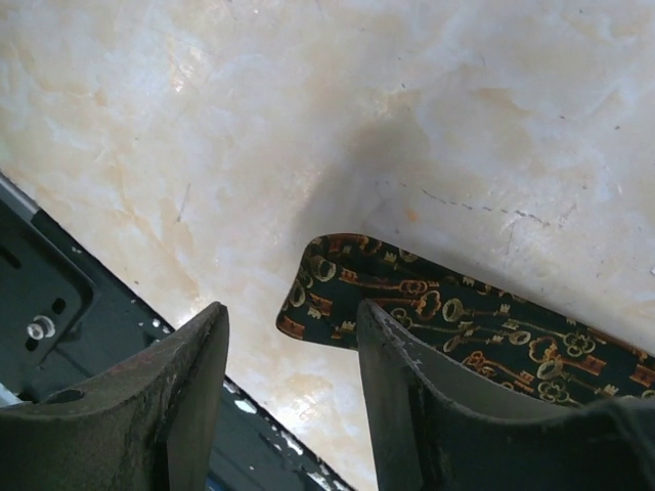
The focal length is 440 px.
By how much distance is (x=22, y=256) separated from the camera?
214mm

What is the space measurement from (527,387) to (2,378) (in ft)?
0.943

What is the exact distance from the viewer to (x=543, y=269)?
0.589ft

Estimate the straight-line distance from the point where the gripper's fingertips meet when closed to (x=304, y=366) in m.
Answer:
0.079

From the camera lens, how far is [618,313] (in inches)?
7.09

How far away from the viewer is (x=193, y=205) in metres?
0.198

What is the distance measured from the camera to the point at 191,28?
17.2cm

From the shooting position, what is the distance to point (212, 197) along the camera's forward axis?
0.195 metres

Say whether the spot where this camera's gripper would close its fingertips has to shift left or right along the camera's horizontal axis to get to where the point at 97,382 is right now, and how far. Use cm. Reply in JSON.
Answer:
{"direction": "left", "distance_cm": 3.1}

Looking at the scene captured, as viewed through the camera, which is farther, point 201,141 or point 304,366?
point 304,366

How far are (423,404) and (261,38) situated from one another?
5.85 inches

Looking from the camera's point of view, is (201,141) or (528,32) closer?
(528,32)

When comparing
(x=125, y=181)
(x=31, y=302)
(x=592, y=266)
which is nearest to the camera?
(x=592, y=266)

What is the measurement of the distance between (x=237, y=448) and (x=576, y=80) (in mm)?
233

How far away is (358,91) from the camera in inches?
6.67

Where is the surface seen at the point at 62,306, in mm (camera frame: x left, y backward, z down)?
(140, -226, 32)

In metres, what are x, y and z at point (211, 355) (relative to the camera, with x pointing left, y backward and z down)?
(0.030, -0.113, 0.029)

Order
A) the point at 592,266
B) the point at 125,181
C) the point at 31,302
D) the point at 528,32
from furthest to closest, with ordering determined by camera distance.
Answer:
the point at 31,302 > the point at 125,181 > the point at 592,266 > the point at 528,32

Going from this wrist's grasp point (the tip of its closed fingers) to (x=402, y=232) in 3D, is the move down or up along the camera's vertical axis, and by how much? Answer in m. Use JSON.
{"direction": "up", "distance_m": 0.027}

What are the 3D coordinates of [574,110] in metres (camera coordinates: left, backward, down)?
(-0.086, -0.159, -0.047)

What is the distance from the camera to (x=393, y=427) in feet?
0.307

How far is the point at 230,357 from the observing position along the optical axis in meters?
0.224

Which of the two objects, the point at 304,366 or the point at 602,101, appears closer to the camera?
the point at 602,101

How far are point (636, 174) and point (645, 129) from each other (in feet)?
0.051

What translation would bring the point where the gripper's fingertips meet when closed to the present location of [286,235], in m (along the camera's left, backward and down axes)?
(0.007, -0.047, -0.026)

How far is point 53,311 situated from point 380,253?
172 mm
